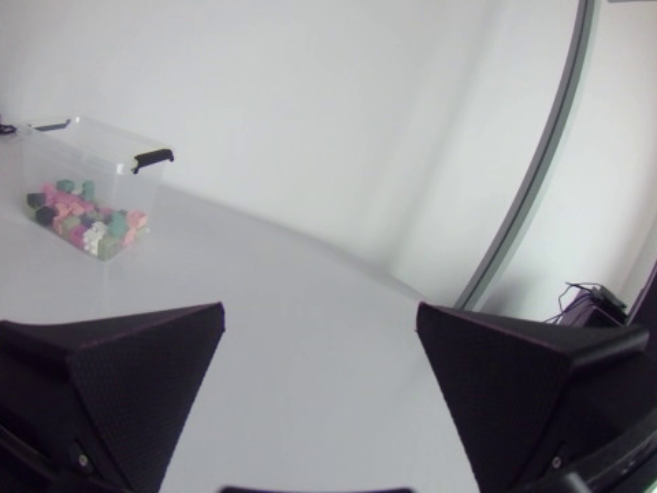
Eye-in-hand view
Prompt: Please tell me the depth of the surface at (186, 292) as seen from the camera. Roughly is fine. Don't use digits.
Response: forty-five centimetres

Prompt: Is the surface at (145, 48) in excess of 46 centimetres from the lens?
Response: yes

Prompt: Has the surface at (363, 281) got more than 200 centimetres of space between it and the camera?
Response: no

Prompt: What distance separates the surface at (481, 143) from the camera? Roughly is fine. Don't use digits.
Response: eighty-one centimetres

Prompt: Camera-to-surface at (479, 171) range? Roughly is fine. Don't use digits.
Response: eighty-five centimetres

